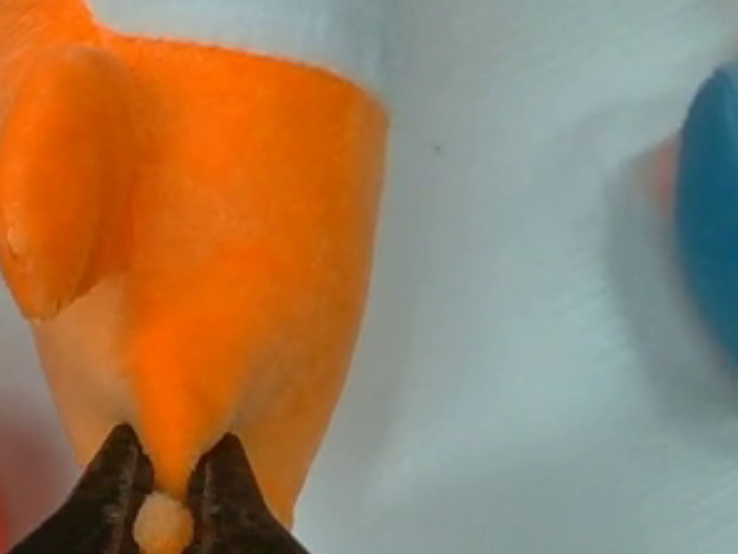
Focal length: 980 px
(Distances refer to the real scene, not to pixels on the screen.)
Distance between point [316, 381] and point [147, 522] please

0.051 metres

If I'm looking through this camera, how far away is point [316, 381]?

0.150 metres

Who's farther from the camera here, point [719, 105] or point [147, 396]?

point [719, 105]

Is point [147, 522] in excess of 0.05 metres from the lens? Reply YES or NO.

YES

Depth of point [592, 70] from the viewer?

0.294 metres

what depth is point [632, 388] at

0.275 metres

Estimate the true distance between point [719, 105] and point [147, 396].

0.165 metres

